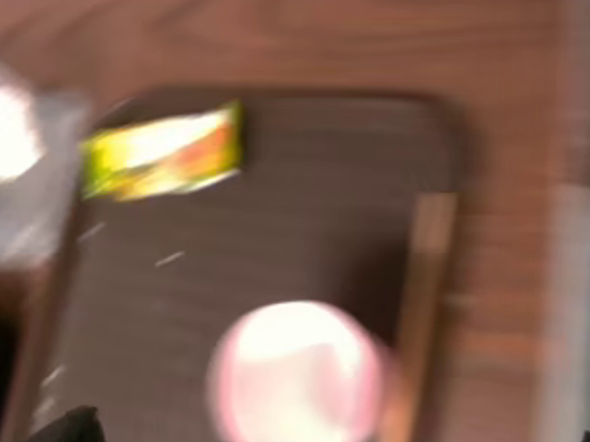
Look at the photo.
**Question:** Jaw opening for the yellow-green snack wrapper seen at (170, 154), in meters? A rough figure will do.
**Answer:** 0.05 m.

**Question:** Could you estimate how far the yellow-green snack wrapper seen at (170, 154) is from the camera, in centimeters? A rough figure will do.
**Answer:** 45 cm.

